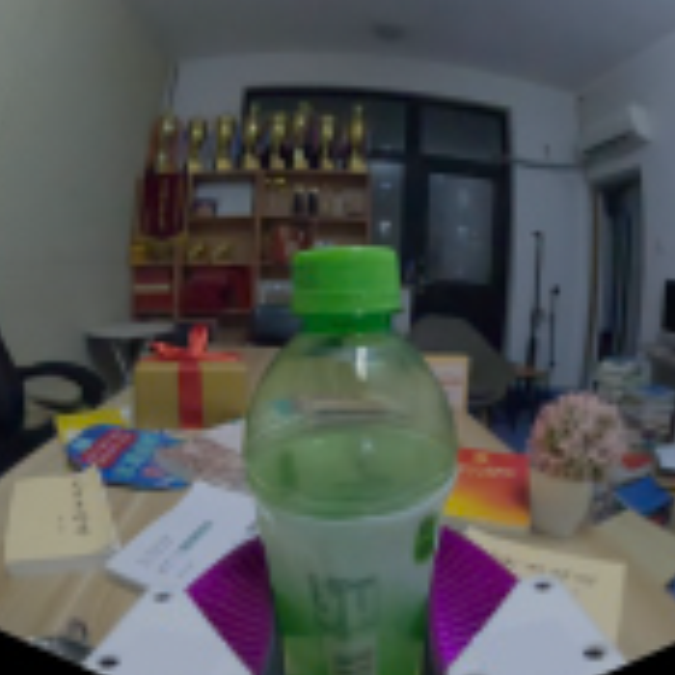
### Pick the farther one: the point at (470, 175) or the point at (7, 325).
point at (470, 175)

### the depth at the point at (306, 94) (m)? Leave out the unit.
3.06

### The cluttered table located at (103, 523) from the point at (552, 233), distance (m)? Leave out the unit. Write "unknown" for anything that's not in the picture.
3.78

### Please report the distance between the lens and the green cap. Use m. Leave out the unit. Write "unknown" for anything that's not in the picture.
0.09

